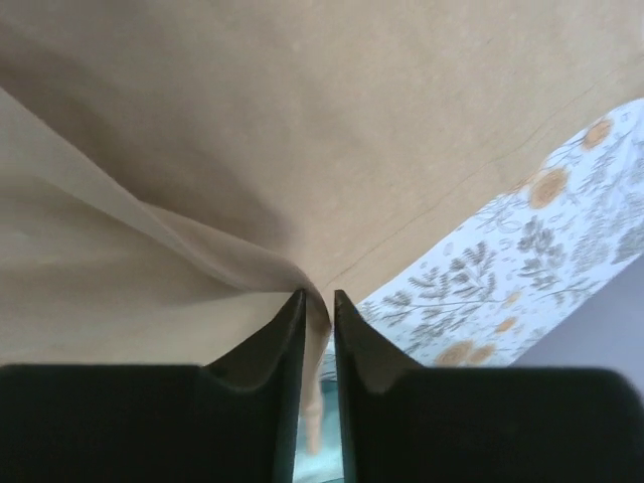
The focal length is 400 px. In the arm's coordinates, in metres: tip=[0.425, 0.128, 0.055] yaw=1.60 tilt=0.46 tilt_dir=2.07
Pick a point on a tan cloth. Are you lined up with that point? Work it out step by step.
Tan cloth: pixel (254, 140)
Spot straight below the gripper: (284, 240)
Offset right in the picture ~ -0.009 m
Offset up in the picture ~ 0.049 m
Picture right, in the arm's axes = (cos(yaw), sin(yaw)) = (cos(1.60), sin(1.60)) = (-0.029, 1.000)
Picture up, in the arm's axes = (-sin(yaw), cos(yaw)) = (-1.000, -0.029)
Move = offset right * picture right + offset up * picture up = -0.009 * (-0.029, 1.000) + 0.049 * (-1.000, -0.029) = (-0.049, -0.010) m
Target = tip + move = (0.425, 0.128) + (-0.049, -0.010) = (0.376, 0.118) m
Length of the move = sqrt((-0.049)**2 + (-0.010)**2) = 0.050 m
Lined up (within 0.02 m)? 0.050 >= 0.02, so no
